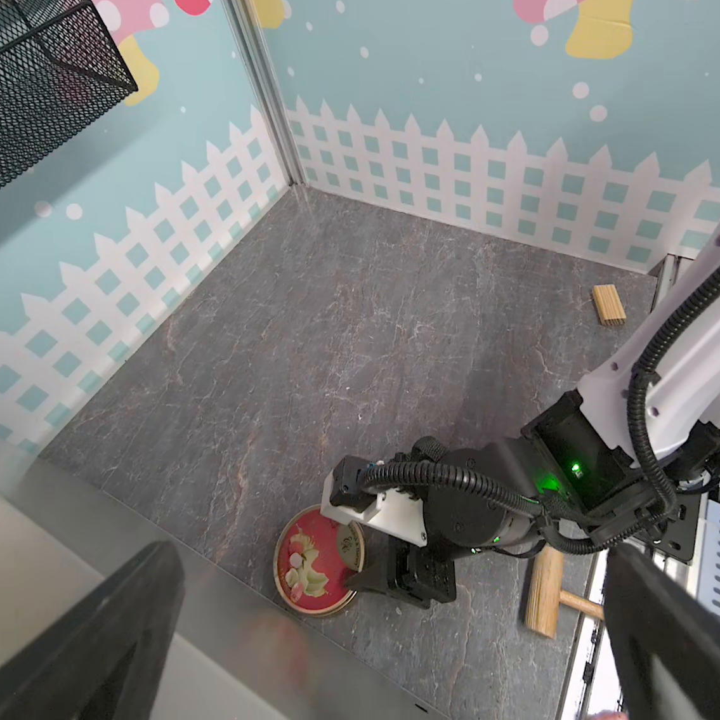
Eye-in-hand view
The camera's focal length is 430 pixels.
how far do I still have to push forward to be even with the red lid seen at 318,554 Looks like 23.9 centimeters.
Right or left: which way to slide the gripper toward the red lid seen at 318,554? Hmm, left.
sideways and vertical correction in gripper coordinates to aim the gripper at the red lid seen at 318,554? You'd move 6.9 centimeters to the left and 31.4 centimeters down.
